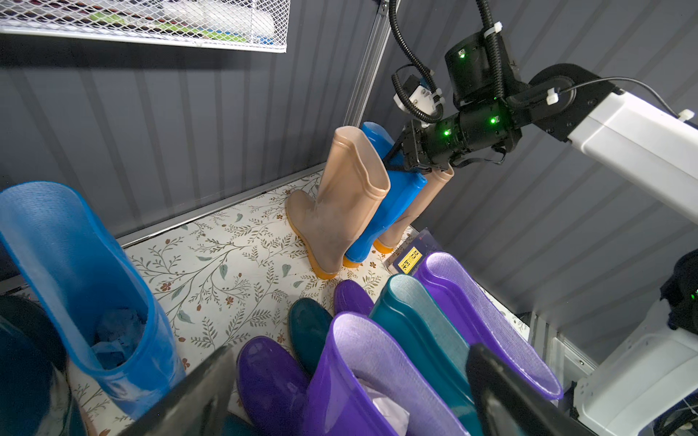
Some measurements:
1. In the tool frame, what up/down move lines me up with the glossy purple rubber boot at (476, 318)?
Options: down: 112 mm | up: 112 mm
down: 112 mm
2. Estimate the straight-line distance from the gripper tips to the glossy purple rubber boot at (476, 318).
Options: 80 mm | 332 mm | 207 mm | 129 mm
207 mm
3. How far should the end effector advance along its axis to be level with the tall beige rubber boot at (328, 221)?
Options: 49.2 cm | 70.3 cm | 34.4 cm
34.4 cm
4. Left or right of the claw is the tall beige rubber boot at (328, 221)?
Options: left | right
left
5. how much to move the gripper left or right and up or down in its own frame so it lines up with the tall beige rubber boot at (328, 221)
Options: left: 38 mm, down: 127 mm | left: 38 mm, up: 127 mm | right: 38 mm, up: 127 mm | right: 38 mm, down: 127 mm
left: 38 mm, down: 127 mm
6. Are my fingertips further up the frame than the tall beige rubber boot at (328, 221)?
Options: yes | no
no
